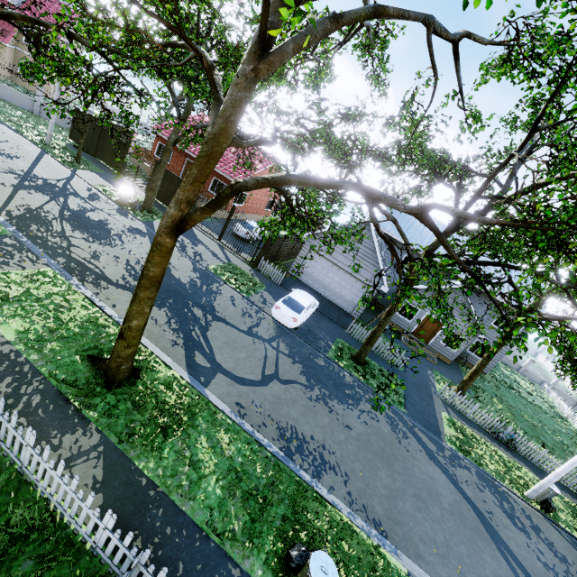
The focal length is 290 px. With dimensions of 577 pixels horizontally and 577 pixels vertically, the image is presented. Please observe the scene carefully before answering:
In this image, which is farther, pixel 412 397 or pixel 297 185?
pixel 412 397

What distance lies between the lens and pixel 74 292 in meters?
9.97

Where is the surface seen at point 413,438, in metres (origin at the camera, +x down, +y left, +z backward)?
(6.61, -5.49, -12.70)

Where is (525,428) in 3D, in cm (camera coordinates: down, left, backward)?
(962, -1624, -1980)

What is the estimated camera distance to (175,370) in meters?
9.25

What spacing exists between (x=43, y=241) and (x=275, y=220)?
977 cm

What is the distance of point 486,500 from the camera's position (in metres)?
11.6

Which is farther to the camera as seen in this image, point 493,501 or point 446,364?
point 446,364

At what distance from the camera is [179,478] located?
260 inches

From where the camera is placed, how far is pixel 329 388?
12.8 m

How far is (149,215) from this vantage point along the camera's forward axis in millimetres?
18938

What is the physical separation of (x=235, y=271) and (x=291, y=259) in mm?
10101

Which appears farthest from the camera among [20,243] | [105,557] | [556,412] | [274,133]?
[556,412]

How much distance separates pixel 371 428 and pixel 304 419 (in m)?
3.38

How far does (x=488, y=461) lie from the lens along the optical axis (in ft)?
46.3

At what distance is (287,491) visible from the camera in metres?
7.70

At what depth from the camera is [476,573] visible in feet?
27.9

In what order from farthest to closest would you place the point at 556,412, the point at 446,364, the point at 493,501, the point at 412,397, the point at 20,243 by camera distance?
the point at 556,412 > the point at 446,364 > the point at 412,397 > the point at 493,501 > the point at 20,243

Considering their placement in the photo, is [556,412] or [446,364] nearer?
[446,364]

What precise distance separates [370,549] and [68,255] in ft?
46.5

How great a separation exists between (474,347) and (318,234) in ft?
57.3

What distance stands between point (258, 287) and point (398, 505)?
40.7 ft

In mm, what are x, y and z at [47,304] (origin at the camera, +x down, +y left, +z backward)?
(487, 7452, -8914)
